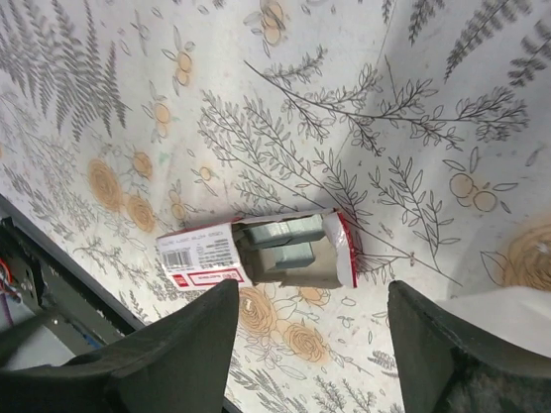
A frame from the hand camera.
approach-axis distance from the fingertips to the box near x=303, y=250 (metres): 0.04
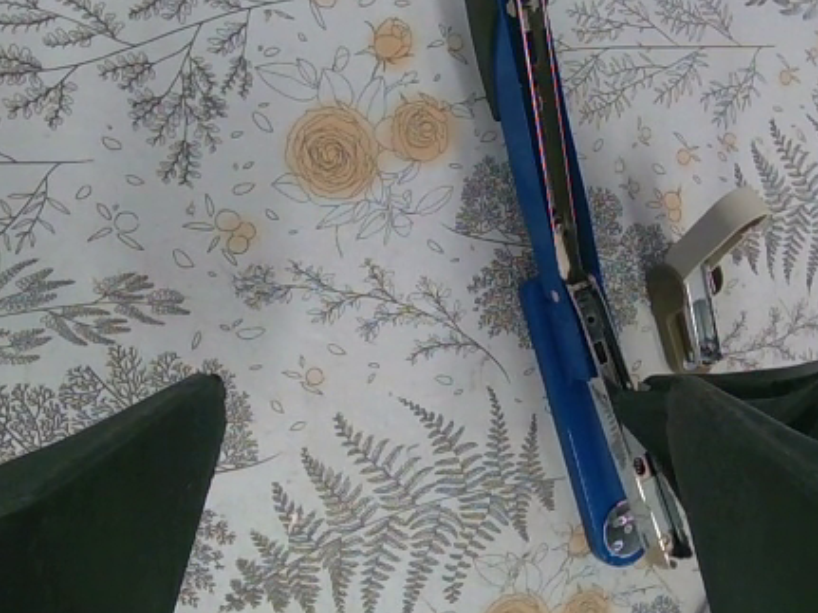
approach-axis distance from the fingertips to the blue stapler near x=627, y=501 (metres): 0.07
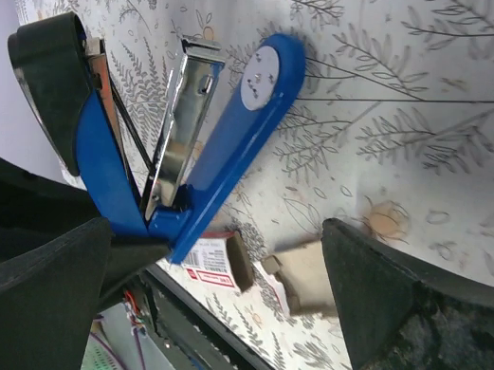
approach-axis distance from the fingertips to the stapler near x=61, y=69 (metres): 0.03
